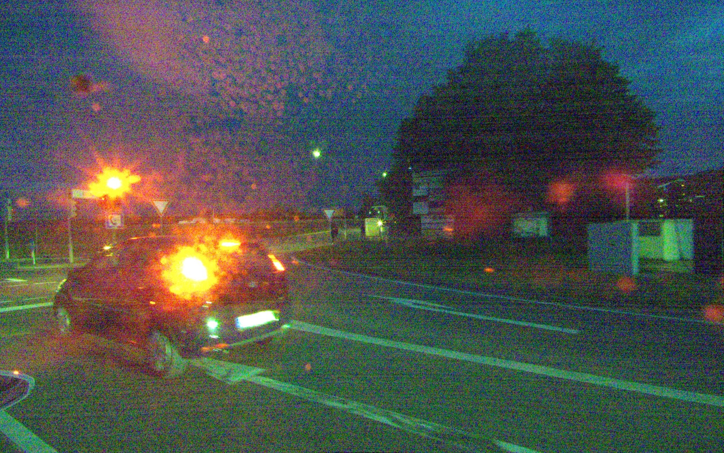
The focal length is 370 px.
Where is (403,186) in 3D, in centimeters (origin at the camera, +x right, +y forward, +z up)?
(315, 2846, 349)

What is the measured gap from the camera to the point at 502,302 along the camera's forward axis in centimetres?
835

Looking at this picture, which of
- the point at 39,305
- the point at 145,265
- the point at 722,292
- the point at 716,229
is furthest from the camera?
the point at 716,229

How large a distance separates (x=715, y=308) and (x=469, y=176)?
59.4ft

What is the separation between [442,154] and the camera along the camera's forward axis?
85.0ft

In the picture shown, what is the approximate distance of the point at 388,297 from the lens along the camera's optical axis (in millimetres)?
8875

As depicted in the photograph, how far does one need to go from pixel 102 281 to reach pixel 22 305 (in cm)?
515

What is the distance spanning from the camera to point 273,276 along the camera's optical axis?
4.60 metres

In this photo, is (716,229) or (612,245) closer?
(716,229)

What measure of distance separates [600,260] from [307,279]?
10.1 metres

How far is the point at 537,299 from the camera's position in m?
8.54

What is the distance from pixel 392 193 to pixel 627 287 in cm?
2182

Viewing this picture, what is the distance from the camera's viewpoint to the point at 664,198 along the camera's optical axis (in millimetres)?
29680

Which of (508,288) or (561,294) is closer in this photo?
(561,294)

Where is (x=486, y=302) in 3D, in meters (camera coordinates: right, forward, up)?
(2.76, 8.26, -1.47)

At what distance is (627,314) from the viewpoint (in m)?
6.99

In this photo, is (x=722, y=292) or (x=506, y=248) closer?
(x=722, y=292)

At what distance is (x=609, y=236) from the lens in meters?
12.5

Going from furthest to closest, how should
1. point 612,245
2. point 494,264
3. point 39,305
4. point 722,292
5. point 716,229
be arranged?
point 494,264 → point 612,245 → point 716,229 → point 722,292 → point 39,305

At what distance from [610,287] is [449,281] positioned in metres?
3.95

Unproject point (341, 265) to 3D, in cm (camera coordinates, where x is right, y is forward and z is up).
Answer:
(-90, 1580, -130)

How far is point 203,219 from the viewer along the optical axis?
142ft

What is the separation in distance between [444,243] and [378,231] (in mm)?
8957
